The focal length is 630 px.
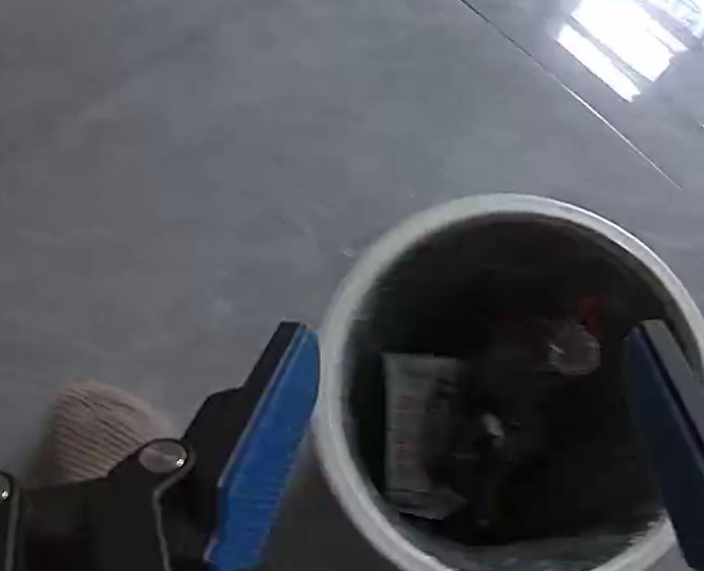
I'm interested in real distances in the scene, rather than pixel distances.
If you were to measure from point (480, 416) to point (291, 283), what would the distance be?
249mm

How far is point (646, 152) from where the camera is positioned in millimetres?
707

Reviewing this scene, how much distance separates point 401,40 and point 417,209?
240mm

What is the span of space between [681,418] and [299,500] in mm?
506

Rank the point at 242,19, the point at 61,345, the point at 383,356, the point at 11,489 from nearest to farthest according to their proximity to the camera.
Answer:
the point at 11,489, the point at 383,356, the point at 61,345, the point at 242,19

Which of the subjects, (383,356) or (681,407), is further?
(383,356)

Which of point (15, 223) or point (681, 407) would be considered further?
point (15, 223)

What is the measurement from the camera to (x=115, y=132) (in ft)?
2.187

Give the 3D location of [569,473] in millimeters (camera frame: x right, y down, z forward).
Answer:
(158, 150, 445)

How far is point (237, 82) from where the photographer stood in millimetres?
701

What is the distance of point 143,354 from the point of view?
0.587 metres

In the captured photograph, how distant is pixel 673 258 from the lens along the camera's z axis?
65.6 centimetres

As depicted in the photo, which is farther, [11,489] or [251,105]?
[251,105]

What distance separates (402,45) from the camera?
738mm

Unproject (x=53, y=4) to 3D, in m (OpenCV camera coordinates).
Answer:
(-0.429, -0.355, 0.729)

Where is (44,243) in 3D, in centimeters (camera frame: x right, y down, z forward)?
(-33.3, -3.0, 61.6)

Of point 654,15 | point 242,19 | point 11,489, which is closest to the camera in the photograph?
point 11,489

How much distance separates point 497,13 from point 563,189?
0.279 metres

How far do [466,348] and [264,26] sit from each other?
48.5 cm

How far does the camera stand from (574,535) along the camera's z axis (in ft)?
1.146

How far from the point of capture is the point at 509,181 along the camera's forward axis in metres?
0.679

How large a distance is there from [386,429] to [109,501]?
0.393 metres

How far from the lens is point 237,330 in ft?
1.977
